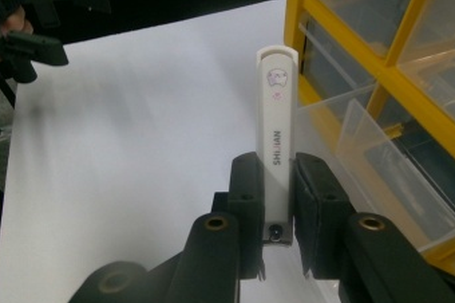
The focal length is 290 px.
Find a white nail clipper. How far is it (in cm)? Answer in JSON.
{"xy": [276, 62], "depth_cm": 8.5}
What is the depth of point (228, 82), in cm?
38.5
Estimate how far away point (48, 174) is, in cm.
30.9
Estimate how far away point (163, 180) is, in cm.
30.1
